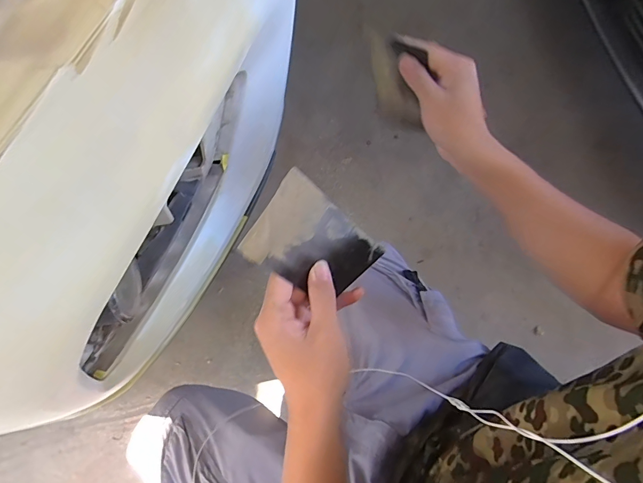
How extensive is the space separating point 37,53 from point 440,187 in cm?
82.8

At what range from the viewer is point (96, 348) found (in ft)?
1.436

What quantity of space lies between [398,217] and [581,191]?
607 millimetres

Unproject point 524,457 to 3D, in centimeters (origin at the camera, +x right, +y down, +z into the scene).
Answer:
(17.6, 18.7, 34.1)

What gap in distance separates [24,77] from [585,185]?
1.302 metres

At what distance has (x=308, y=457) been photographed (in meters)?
0.311

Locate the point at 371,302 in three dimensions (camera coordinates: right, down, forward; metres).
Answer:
(0.072, 0.090, 0.570)

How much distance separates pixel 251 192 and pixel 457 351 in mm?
386

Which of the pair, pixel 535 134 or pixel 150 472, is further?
pixel 535 134

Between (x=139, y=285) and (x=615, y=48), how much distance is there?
105.1cm

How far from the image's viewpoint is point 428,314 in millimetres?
578

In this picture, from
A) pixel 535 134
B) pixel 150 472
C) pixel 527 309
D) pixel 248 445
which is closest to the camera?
pixel 248 445

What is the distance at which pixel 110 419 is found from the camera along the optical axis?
81.6 centimetres

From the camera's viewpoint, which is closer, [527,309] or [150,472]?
[150,472]

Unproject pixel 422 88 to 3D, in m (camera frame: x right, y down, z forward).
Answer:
(0.106, -0.161, 0.412)

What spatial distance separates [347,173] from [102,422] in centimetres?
78.9

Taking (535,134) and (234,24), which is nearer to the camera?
(234,24)

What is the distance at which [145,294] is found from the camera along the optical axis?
0.483 metres

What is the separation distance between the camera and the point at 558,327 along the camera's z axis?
0.862m

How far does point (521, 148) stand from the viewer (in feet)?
3.955

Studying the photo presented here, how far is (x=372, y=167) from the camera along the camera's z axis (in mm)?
965

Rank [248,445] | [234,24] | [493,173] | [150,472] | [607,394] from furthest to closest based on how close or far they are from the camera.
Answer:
[150,472] > [248,445] > [493,173] > [234,24] > [607,394]

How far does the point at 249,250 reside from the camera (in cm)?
28.9
